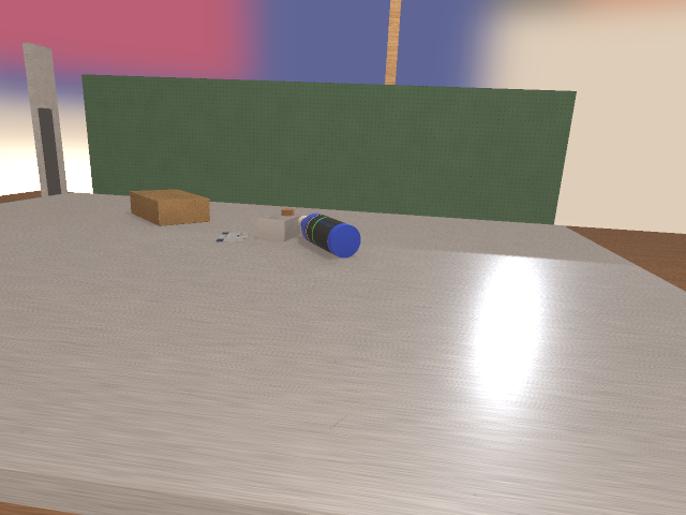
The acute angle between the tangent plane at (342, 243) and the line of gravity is 0 degrees.
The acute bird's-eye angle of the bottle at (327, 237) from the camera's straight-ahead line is 30 degrees.
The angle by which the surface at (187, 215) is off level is 90 degrees.
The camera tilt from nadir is 75 degrees.
